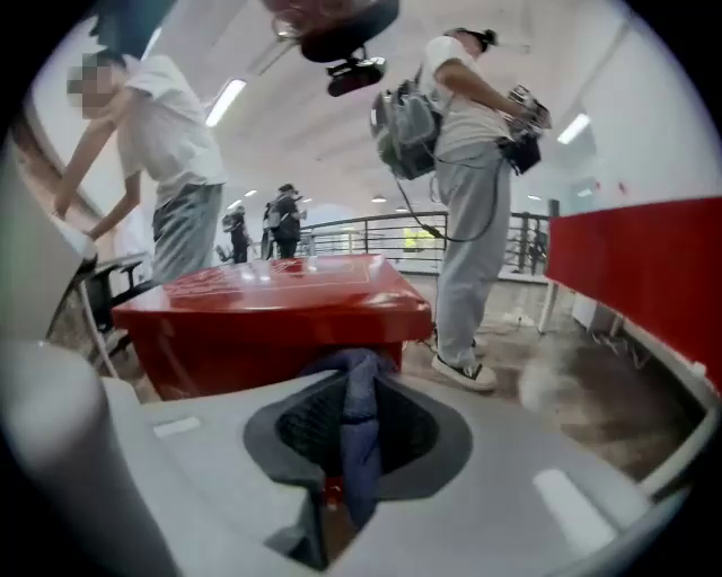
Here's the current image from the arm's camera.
Q: At what distance from the camera does point (350, 223) appear?
[A] 322.6 centimetres
[B] 507.7 centimetres
[C] 205.0 centimetres
[D] 798.9 centimetres
A: [A]
Q: nearer the camera? the dark blue cloth at pixel (358, 390) or point (446, 400)
[A] point (446, 400)
[B] the dark blue cloth at pixel (358, 390)
A: [A]
Q: Depth estimate for point (252, 318), please.
[A] 10.6 centimetres
[B] 22.5 centimetres
A: [A]
